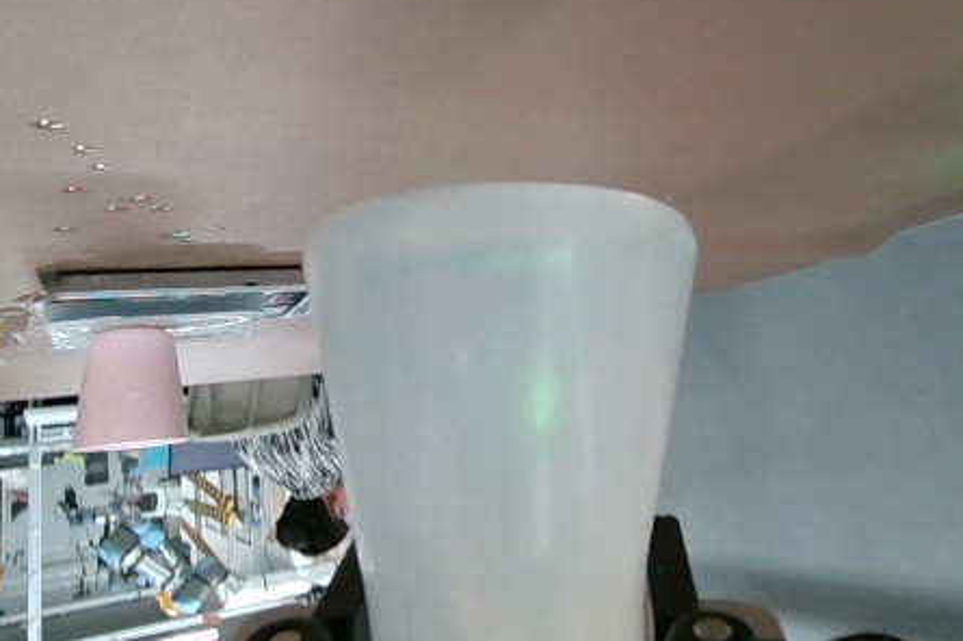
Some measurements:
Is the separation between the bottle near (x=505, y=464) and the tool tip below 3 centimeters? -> Nope.
